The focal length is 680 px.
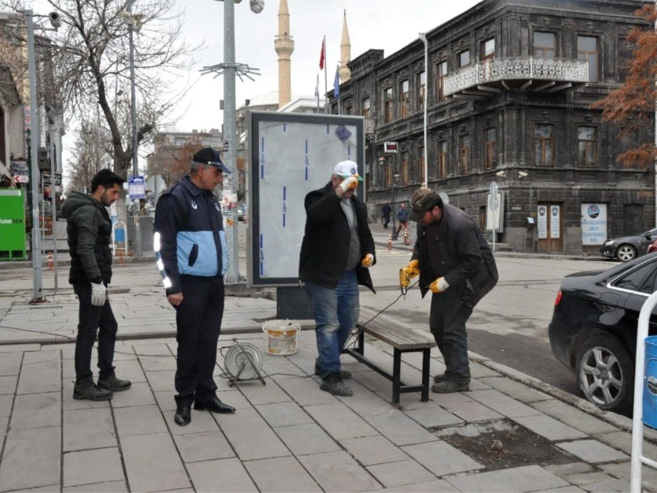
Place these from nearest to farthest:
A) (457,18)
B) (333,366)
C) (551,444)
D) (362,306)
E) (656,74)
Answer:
(551,444)
(333,366)
(362,306)
(656,74)
(457,18)

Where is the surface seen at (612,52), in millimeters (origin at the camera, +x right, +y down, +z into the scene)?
(13927, -9528, 33346)

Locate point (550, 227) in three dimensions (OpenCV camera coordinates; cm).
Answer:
(1061, -92, 3247)

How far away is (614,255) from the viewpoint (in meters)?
24.8

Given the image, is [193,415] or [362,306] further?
[362,306]

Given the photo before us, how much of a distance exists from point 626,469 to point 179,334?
314 centimetres

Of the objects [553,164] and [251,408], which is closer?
[251,408]

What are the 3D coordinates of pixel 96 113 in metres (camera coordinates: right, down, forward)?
(-9.83, -5.64, 29.15)

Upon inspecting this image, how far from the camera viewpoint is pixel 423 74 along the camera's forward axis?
132 ft

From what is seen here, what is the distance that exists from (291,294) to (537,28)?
27475 mm

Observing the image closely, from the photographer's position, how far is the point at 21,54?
25.6 meters

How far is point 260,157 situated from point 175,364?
3.43 metres

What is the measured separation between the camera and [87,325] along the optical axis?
552 cm

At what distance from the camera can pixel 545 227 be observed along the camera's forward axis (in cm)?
3235

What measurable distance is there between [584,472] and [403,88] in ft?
132

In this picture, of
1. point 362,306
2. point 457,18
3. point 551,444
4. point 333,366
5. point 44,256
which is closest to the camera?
point 551,444

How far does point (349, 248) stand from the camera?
5869 mm

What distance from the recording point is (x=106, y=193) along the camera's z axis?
5612mm

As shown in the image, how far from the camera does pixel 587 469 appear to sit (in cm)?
420

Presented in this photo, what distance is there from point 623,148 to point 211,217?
32.8m

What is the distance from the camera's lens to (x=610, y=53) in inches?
1313

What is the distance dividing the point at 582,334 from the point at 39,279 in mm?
9285

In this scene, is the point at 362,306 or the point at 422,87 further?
the point at 422,87
